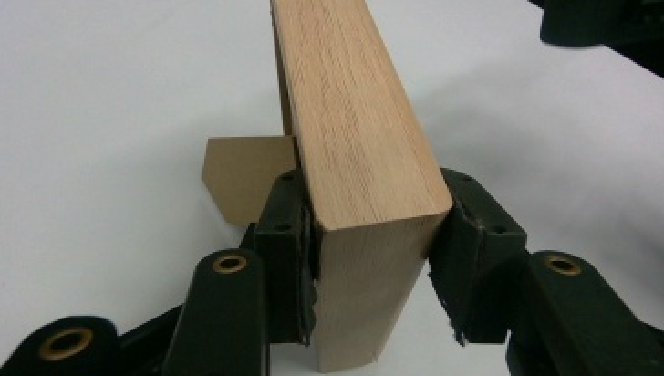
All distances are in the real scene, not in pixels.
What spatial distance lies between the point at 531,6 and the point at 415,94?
0.264m

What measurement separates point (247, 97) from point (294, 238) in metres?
0.215

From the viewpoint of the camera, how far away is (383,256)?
0.078 meters

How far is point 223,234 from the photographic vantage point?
0.199 metres

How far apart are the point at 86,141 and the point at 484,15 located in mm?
386

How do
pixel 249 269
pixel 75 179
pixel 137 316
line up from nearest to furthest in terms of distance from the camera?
pixel 249 269
pixel 137 316
pixel 75 179

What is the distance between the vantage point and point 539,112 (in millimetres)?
323

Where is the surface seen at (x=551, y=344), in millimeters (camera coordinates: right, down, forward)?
(30, 21, 53)

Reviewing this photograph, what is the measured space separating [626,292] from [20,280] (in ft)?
1.016

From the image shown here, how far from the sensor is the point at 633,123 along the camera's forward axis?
0.343 meters

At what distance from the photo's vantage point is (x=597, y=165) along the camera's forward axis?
29.4 centimetres

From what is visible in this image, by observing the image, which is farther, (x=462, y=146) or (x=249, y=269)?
(x=462, y=146)

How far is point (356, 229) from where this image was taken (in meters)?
0.068

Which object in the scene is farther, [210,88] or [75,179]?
[210,88]

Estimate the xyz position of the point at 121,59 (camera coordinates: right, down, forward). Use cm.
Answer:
(-14.0, -8.5, 26.2)

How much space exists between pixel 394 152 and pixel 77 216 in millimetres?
176

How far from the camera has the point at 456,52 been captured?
1.162 feet

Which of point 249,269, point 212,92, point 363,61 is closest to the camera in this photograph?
point 249,269

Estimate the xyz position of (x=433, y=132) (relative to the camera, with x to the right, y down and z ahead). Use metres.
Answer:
(0.072, -0.039, 0.279)

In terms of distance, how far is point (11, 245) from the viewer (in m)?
0.175

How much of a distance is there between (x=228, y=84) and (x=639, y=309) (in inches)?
11.19

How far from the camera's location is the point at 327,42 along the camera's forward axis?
0.316 ft

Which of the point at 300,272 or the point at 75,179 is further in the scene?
the point at 75,179
